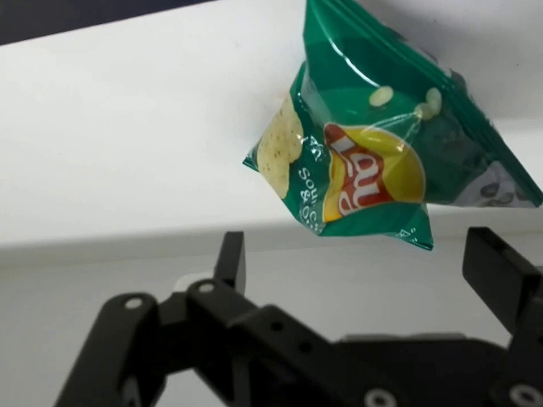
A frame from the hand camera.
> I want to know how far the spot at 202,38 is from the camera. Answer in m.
0.192m.
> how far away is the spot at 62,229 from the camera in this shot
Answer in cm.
42.2cm.
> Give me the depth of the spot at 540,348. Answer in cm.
8.1cm.
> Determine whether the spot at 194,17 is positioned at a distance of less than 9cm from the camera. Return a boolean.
False
